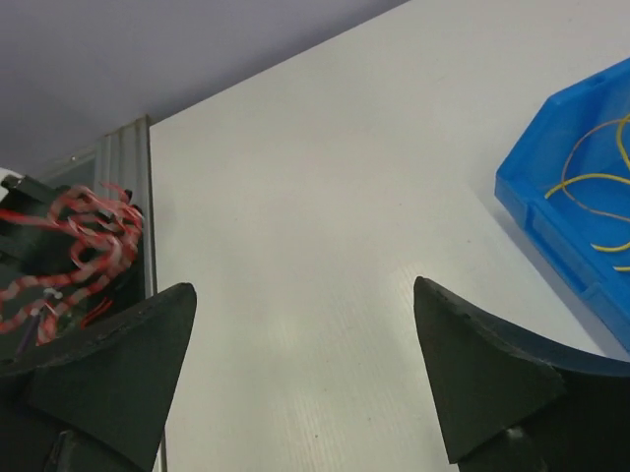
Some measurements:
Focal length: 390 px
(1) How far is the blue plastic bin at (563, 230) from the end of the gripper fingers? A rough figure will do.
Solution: 22 cm
